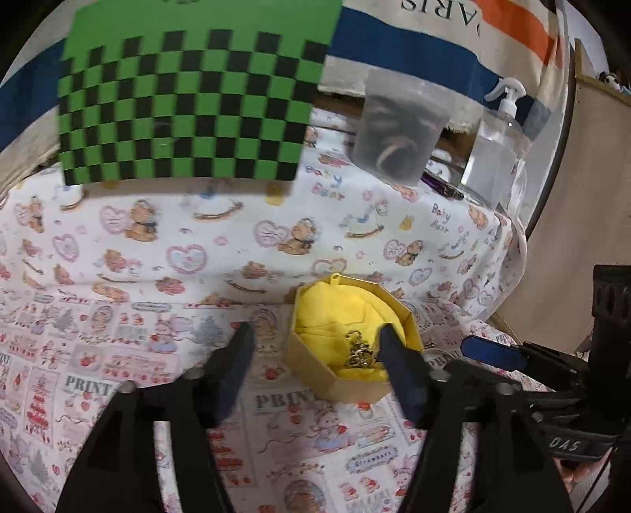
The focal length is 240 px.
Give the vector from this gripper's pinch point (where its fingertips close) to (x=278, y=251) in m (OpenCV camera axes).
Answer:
(-0.030, -0.045, 0.075)

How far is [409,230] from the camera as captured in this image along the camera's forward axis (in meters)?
0.23

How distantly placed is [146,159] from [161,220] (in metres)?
0.06

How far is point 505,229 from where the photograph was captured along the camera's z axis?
262 mm

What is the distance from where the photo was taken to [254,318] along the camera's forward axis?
0.745 ft

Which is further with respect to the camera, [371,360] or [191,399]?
[371,360]

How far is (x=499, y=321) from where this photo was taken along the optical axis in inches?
13.55

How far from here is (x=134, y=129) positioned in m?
0.09

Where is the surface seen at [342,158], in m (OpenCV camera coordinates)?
(0.030, -0.110, 0.235)

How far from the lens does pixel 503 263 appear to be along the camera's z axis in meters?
0.33

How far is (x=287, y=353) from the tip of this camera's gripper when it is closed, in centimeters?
7.4

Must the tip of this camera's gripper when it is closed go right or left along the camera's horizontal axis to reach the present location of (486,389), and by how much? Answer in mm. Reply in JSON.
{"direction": "right", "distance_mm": 65}

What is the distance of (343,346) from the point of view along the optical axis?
0.19 metres

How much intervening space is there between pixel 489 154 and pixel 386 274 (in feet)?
0.78

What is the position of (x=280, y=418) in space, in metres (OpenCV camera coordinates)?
(-0.025, 0.116, 0.155)

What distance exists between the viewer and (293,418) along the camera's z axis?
0.16 metres

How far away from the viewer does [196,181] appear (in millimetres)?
148

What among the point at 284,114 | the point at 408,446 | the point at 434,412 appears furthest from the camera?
the point at 408,446

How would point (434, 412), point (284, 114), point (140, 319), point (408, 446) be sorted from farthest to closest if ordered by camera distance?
point (140, 319), point (408, 446), point (284, 114), point (434, 412)

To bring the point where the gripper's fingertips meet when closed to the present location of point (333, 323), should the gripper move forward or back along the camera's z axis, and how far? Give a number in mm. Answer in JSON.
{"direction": "forward", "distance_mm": 85}

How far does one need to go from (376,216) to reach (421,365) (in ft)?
0.51

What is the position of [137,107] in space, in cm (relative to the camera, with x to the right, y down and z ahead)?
(-9.8, -8.7, 8.6)

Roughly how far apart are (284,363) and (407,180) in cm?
20.7

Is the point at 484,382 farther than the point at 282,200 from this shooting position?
No

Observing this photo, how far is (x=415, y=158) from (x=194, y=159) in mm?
189

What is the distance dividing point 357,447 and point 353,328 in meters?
0.11

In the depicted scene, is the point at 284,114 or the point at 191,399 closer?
the point at 191,399
